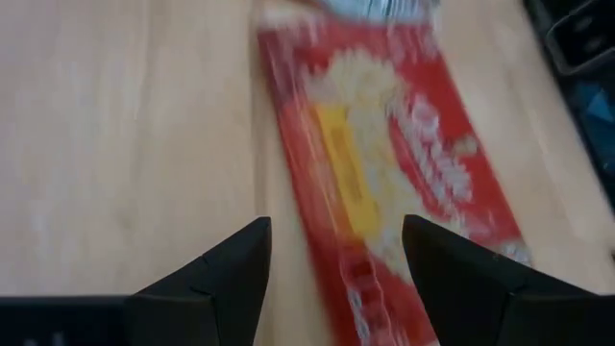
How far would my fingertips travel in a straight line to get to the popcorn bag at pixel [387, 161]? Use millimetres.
51 millimetres

